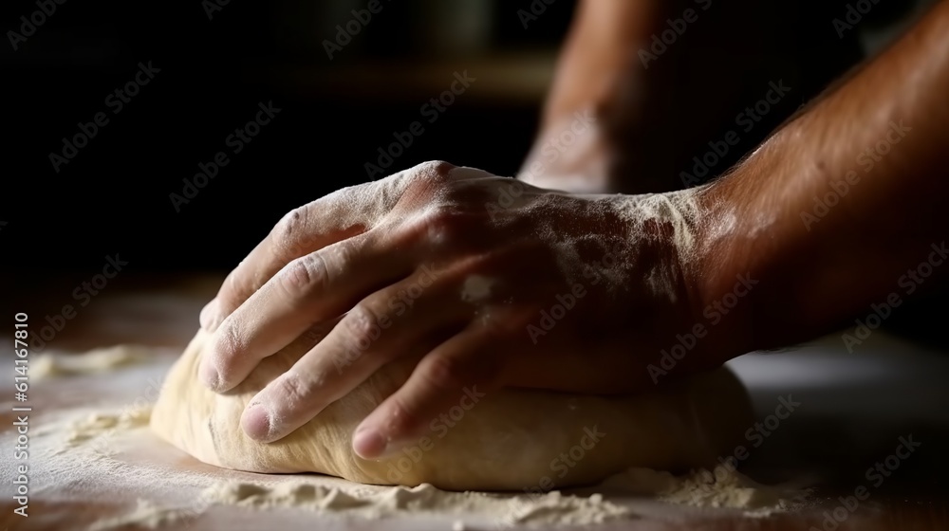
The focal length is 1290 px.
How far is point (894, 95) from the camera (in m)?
0.409
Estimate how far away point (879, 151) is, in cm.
41.2
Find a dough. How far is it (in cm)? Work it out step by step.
Location: (474, 439)
Edges: (151, 425), (739, 434)
Apparent size = sqrt((739 - 151)^2 + (434 - 425)^2) = 588 px
Actual size: about 20.5 cm
Depth = focal length * actual size / apparent size = 1290 * 20.5 / 588 = 45.0 cm
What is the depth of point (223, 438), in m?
0.463
